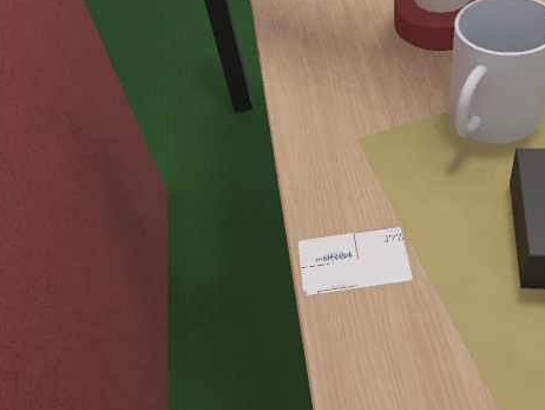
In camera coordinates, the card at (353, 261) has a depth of 505 millimetres.
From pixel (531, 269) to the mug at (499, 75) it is 165 millimetres.
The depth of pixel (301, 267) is 510 millimetres.
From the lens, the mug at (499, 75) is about 506 millimetres away.
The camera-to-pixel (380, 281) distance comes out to 489 millimetres.
